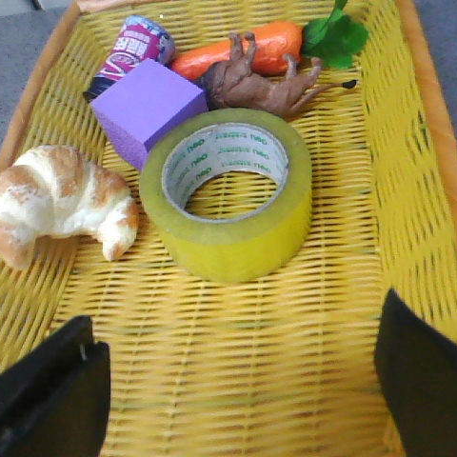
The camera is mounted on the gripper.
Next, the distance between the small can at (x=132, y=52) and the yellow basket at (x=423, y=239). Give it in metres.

I'd say 0.254 m.

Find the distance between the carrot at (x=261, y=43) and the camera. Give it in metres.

Estimated at 0.376 m.

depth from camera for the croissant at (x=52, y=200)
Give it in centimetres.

Maybe 30.1 cm.

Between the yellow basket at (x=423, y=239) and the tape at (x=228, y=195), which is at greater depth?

The tape lies farther out.

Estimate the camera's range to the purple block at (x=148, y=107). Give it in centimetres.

About 32.5 cm from the camera.

